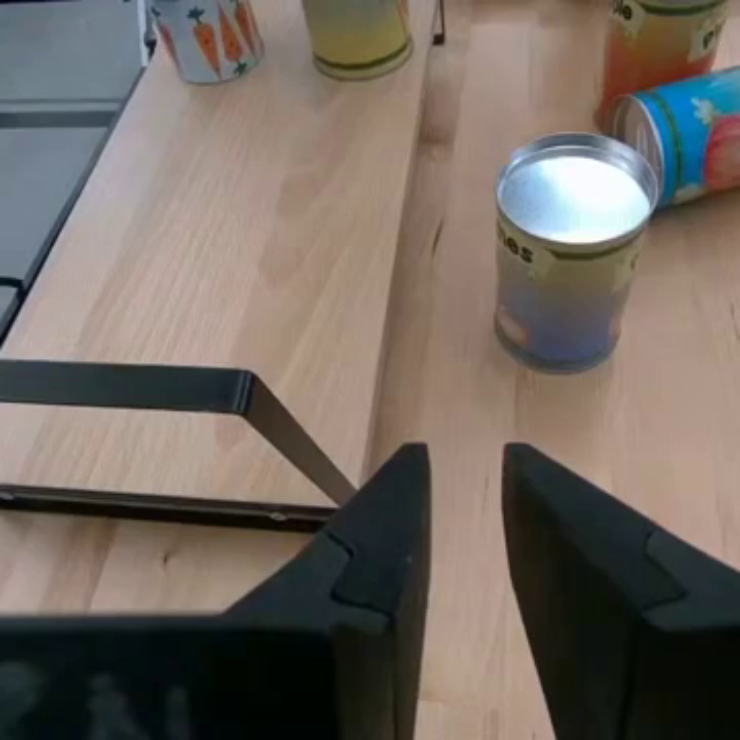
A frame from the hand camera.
jaw alignment to the silver-topped can near 578,183 = Right 6 centimeters and up 3 centimeters.
depth of the orange can near 664,31 = 36 centimeters.
the blue-labelled can near 724,130 lateral displacement from the jaws = Right 16 centimeters.
the orange can near 664,31 L/R of the gripper = Right.
vertical error from the gripper's centerline to the blue-labelled can near 724,130, wrist view = Up 5 centimeters.
gripper-frame vertical shift to the orange can near 664,31 = Up 10 centimeters.
